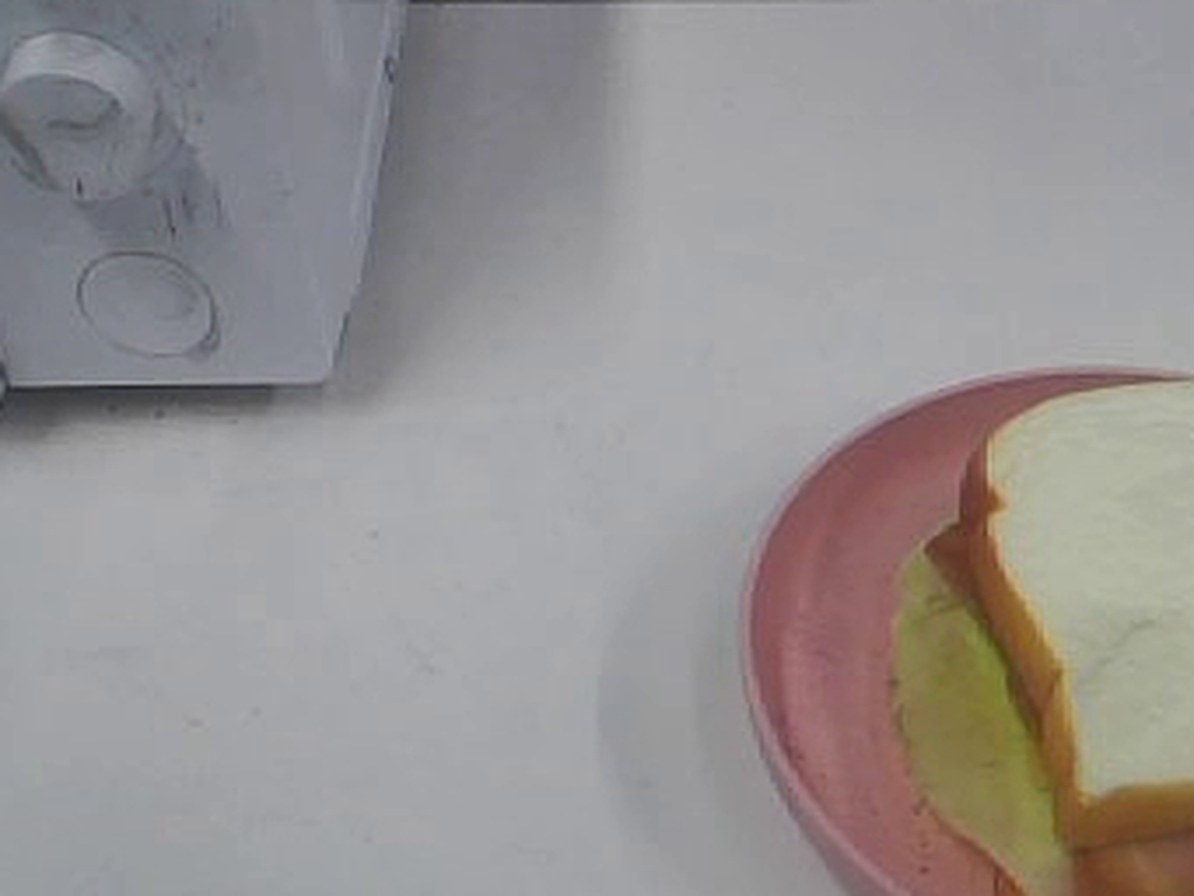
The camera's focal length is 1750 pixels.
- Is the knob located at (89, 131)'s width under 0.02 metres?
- Nope
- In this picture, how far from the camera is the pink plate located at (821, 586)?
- 0.468 metres
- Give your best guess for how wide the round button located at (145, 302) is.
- 0.036 metres
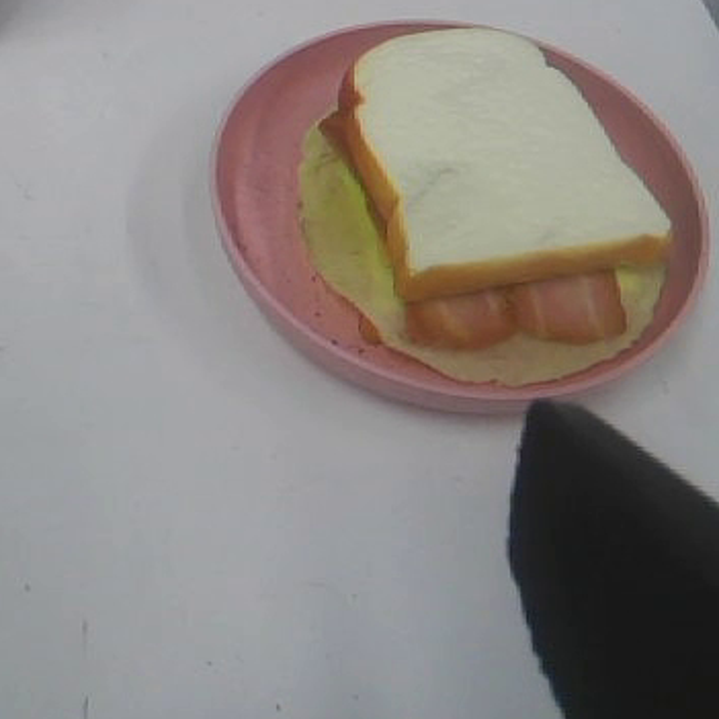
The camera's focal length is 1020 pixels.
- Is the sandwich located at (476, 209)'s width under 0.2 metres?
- Yep
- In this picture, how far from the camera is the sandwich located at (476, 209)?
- 0.398 metres
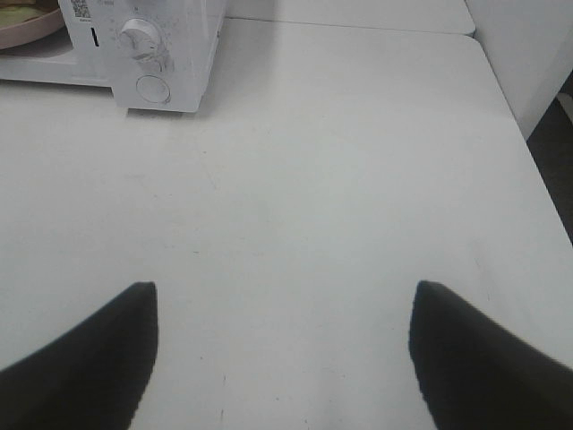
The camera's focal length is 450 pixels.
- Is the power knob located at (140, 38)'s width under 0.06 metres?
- Yep
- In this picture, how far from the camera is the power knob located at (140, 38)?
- 0.427 metres
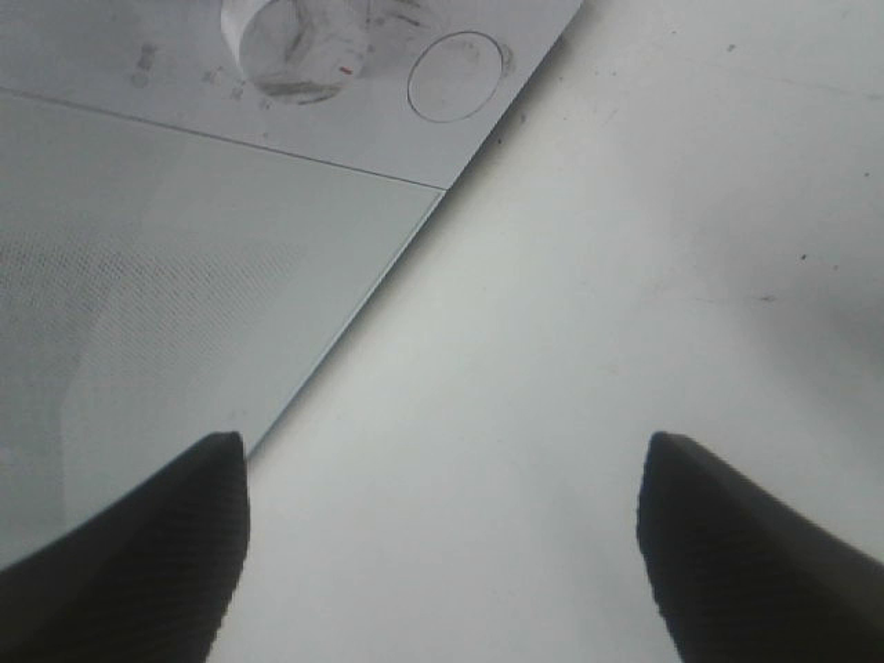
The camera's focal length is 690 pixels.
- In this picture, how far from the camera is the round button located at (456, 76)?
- 0.239 metres
